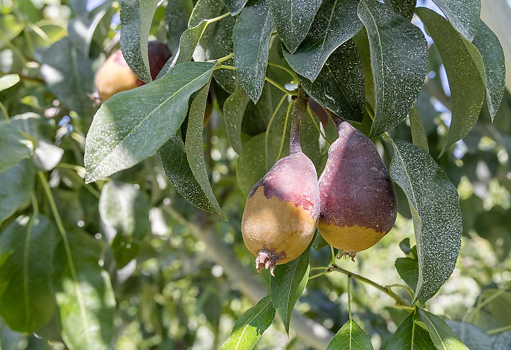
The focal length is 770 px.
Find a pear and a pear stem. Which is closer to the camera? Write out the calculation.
Pear: at (282, 205), depth: about 41.9 cm
Pear stem: at (297, 121), depth: about 46.6 cm
Comparison: 41.9 < 46.6
Closer: pear
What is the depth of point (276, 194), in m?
0.422
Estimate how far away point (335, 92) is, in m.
0.464
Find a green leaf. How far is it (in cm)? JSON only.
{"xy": [428, 215], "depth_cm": 43.4}
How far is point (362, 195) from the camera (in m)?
0.424
